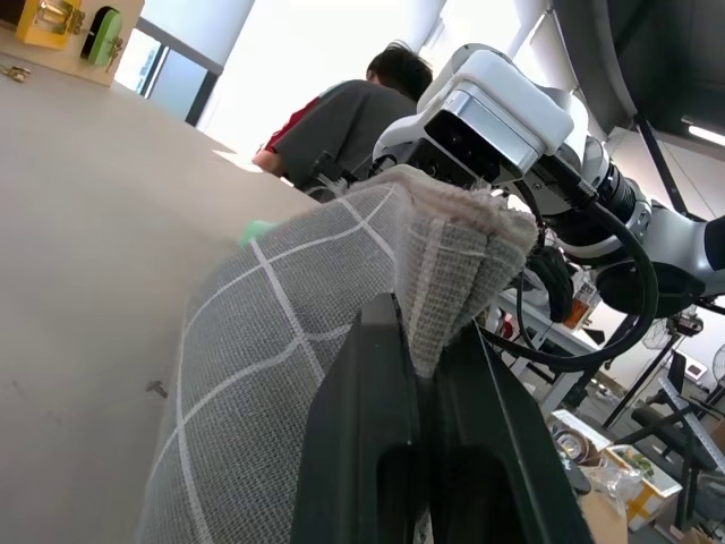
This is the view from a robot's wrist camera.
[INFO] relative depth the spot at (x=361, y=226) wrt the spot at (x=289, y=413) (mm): 44
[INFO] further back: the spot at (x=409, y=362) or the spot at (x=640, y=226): spot at (x=640, y=226)
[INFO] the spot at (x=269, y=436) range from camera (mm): 92
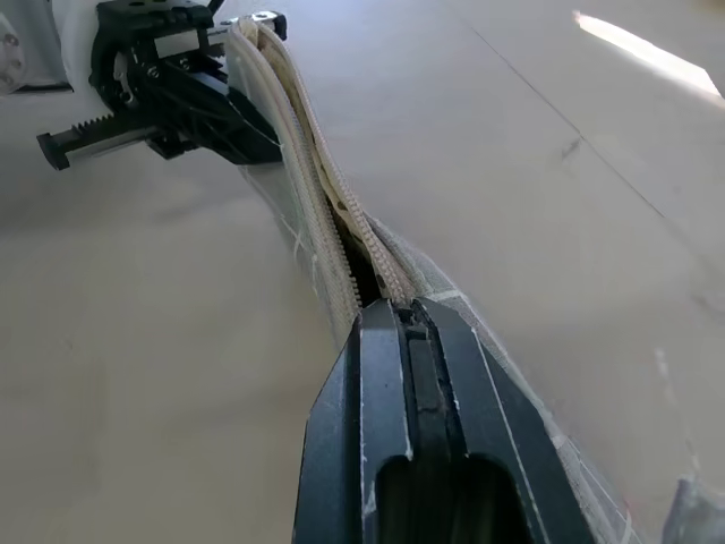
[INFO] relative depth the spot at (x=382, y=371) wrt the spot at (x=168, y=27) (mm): -115
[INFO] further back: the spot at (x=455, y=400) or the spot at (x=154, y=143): spot at (x=154, y=143)
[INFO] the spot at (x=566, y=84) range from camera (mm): 351
